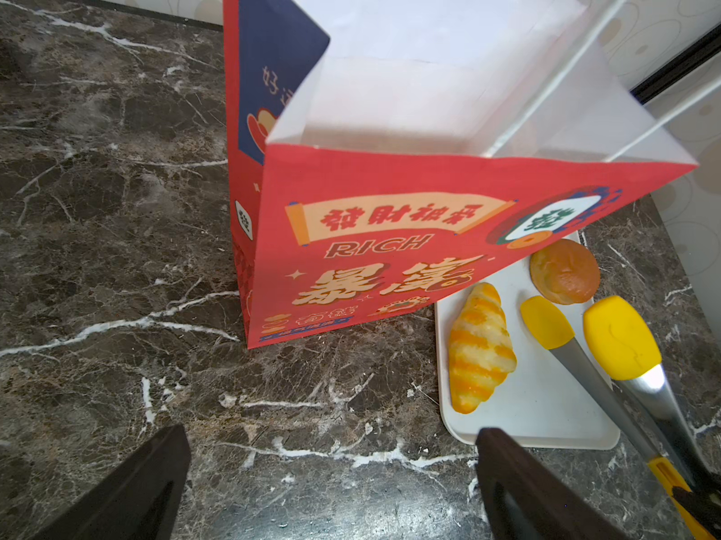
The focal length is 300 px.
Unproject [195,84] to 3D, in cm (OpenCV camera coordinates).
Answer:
(-22.0, -23.0, 37.9)

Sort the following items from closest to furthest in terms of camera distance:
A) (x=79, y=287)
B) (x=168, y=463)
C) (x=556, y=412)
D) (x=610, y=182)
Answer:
1. (x=168, y=463)
2. (x=610, y=182)
3. (x=79, y=287)
4. (x=556, y=412)

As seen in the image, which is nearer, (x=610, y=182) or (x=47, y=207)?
(x=610, y=182)

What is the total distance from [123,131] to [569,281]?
1.991 ft

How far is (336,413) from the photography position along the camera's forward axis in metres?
0.323

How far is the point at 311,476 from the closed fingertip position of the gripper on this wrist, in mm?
250

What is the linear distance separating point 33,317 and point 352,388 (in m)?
0.315

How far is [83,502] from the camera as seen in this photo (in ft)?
0.192

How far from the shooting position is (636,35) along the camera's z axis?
0.608 m

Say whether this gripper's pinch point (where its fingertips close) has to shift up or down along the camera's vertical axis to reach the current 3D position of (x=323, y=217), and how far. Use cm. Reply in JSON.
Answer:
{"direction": "up", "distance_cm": 6.9}

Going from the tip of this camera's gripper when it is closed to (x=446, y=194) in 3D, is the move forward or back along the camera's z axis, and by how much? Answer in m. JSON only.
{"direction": "forward", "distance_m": 0.025}

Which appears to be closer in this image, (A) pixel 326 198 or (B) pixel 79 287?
(A) pixel 326 198

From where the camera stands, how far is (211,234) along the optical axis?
1.080ft

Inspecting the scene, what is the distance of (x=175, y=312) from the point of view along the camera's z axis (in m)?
0.293

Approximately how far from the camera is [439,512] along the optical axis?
333 mm

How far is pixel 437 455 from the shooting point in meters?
0.351

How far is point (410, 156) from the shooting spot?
9.3 centimetres

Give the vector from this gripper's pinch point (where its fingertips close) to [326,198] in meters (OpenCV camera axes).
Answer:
(-0.003, -0.073, 0.007)

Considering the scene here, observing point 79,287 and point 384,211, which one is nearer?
point 384,211

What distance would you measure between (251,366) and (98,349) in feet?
0.465

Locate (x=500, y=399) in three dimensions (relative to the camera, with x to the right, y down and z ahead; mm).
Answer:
(174, 154, 403)

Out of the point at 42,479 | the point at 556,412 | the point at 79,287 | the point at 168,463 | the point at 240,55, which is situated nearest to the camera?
the point at 168,463

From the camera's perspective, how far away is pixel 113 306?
10.81 inches

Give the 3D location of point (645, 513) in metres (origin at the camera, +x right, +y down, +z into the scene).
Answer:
(0.363, 0.294, 0.427)

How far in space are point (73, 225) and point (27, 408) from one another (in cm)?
16.3

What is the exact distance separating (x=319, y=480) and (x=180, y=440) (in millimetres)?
259

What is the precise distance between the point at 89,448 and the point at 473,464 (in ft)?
1.277
